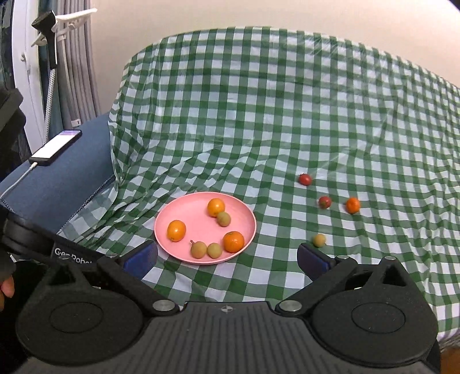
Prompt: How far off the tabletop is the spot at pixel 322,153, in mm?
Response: 56 mm

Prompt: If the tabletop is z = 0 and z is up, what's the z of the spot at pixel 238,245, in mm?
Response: 23 mm

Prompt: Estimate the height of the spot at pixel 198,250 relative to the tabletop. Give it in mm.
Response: 16 mm

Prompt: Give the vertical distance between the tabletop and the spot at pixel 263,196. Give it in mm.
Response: 0 mm

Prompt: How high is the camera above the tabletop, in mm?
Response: 317 mm

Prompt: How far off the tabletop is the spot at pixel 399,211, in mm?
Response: 19 mm

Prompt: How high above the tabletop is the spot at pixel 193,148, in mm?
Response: 19 mm

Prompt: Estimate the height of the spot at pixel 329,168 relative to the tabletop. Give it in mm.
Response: 33 mm

